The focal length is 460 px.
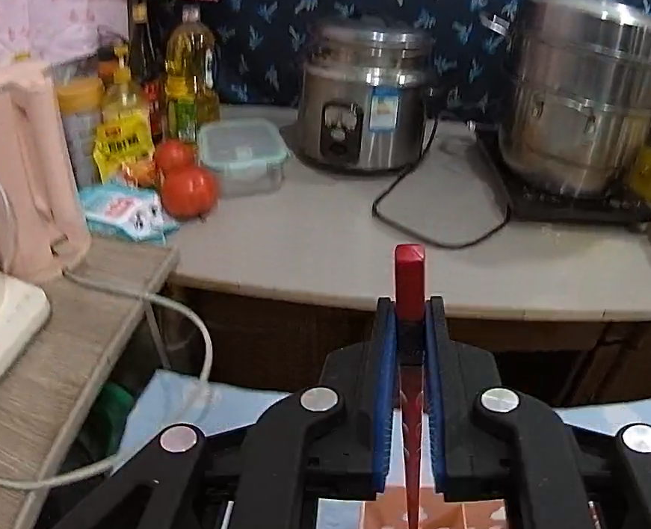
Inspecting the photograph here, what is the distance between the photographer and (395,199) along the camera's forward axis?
74.9cm

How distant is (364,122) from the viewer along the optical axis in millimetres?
728

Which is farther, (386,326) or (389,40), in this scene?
(389,40)

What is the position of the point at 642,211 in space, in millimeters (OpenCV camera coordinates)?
(546, -76, 659)

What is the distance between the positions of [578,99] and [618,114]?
0.235 feet

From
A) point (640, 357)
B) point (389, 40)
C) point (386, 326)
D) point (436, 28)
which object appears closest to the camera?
point (386, 326)

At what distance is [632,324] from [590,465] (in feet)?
2.72

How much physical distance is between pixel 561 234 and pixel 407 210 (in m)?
0.26

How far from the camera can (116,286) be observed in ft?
1.64

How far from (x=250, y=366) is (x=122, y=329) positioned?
40.3 cm

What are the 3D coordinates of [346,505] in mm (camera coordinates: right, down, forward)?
(9, 215, 370)

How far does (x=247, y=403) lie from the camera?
45.8cm

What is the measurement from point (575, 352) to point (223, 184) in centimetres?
72.0

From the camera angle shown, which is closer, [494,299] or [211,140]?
[494,299]

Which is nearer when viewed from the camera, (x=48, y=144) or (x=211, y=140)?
(x=48, y=144)

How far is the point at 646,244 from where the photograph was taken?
64.5 centimetres

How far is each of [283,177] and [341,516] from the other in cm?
57.9

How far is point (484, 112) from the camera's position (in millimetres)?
1012

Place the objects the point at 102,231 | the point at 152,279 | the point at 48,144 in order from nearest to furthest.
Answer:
1. the point at 48,144
2. the point at 152,279
3. the point at 102,231

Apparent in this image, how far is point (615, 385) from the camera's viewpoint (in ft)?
2.57

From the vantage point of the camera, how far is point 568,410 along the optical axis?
438 mm

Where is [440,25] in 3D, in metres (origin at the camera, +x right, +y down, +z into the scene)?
(0.237, -0.513, 0.870)

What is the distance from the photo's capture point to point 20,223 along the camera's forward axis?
446 millimetres
